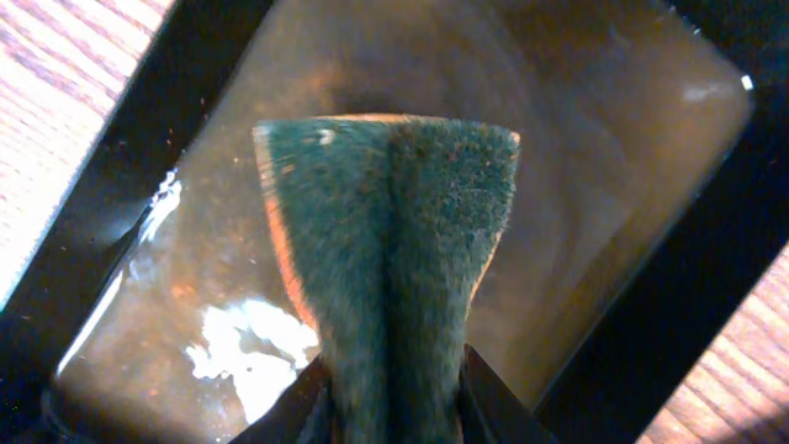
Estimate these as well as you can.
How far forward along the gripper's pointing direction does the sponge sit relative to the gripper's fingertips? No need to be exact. 0.01 m
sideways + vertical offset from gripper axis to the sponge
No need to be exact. left: 0.00 m and up: 0.04 m
